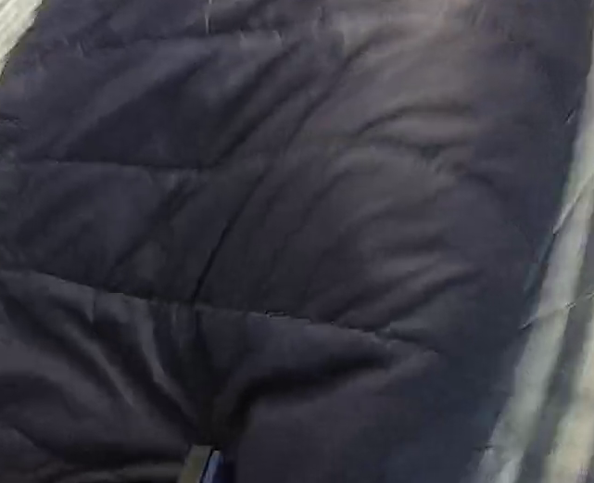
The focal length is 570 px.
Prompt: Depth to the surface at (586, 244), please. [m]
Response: 0.192 meters

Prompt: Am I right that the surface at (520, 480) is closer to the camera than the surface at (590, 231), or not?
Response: yes

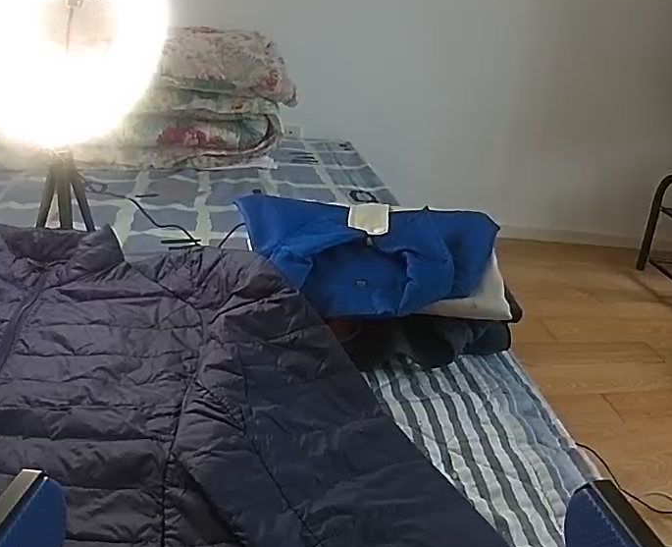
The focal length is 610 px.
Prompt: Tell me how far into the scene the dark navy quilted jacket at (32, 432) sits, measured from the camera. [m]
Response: 0.488 meters

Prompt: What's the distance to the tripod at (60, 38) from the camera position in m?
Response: 0.792 meters

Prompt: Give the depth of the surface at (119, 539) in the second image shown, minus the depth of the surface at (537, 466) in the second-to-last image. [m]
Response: 0.247 meters

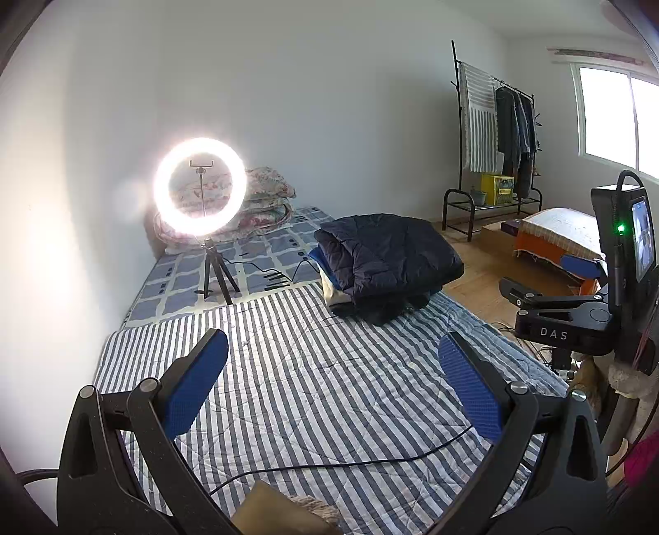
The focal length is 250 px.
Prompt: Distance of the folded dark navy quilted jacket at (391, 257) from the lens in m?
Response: 0.583 meters

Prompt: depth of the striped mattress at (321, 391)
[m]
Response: 0.438 meters

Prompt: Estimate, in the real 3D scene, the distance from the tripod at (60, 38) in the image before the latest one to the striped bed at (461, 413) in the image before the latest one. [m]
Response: 0.756 meters

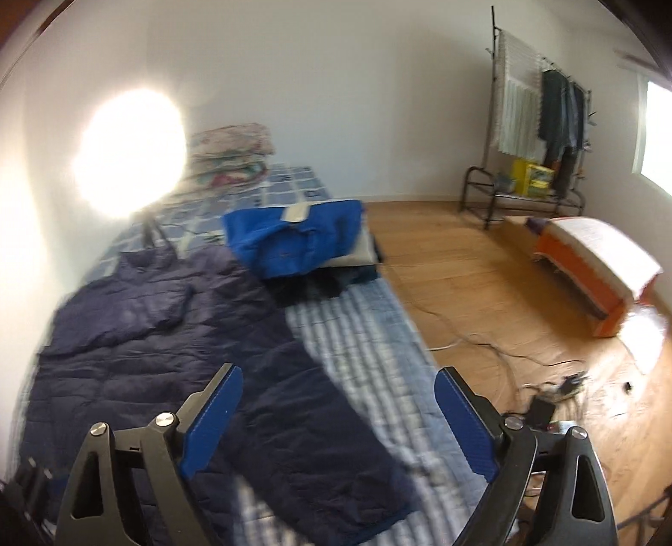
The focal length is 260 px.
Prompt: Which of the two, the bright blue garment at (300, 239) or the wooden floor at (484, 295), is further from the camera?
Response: the wooden floor

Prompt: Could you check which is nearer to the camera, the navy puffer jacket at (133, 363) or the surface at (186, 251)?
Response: the navy puffer jacket at (133, 363)

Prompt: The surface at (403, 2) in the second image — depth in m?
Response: 1.876 meters

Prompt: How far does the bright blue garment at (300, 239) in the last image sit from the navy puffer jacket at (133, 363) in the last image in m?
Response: 0.415 meters

